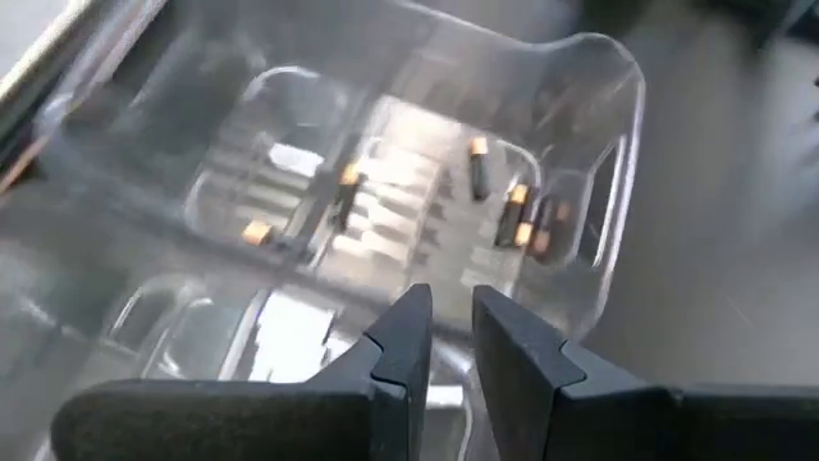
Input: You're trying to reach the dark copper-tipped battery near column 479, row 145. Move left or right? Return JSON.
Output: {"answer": "right"}
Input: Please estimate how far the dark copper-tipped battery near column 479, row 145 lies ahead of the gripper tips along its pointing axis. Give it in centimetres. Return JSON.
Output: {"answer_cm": 21.0}
